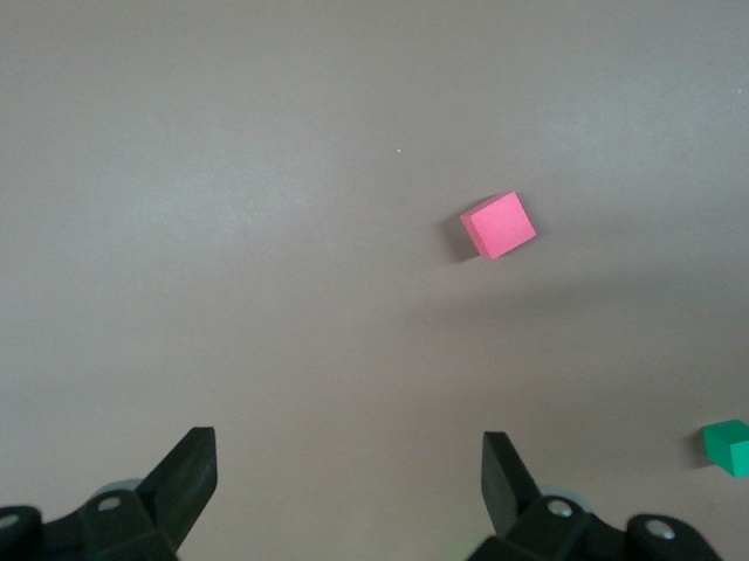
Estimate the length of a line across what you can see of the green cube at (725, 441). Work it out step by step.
Actual size: about 6.2 cm
Edges: (725, 422), (725, 469)
Apparent size = 469 - 422 = 47 px
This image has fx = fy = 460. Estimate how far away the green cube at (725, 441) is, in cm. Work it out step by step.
Distance from the camera = focal length * actual size / apparent size = 460 * 6.2 / 47 = 60.7 cm
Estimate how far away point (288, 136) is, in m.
0.571
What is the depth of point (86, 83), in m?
0.558
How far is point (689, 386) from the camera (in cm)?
62.9
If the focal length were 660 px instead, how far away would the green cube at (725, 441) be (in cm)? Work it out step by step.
Distance from the camera = focal length * actual size / apparent size = 660 * 6.2 / 47 = 87.1 cm
